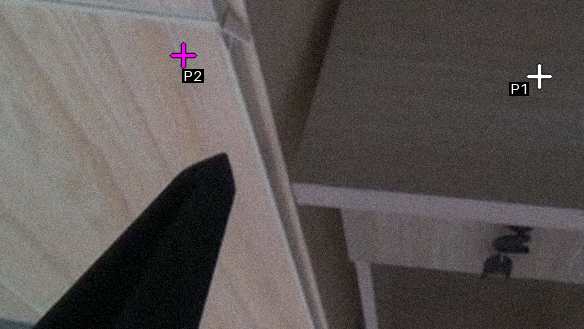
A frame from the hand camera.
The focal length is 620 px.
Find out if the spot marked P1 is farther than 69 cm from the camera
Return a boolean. False
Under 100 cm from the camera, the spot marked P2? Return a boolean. True
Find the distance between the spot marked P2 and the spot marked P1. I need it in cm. 27.9 cm.
